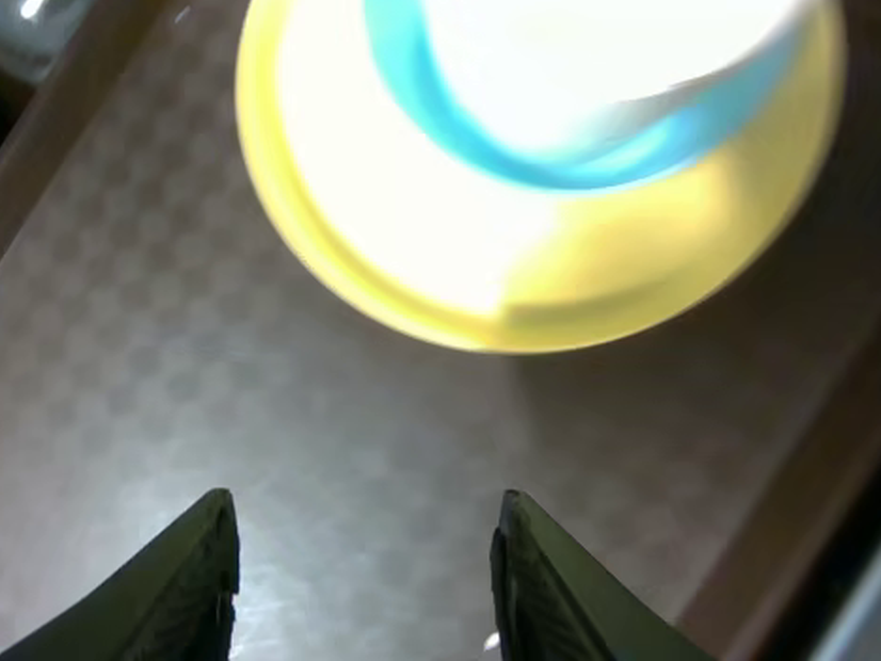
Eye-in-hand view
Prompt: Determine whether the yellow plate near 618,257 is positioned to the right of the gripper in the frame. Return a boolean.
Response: True

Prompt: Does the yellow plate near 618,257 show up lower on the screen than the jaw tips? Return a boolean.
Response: False

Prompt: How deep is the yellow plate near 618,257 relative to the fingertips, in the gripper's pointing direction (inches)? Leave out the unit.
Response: 5

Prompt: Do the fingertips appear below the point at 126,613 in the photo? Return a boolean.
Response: False

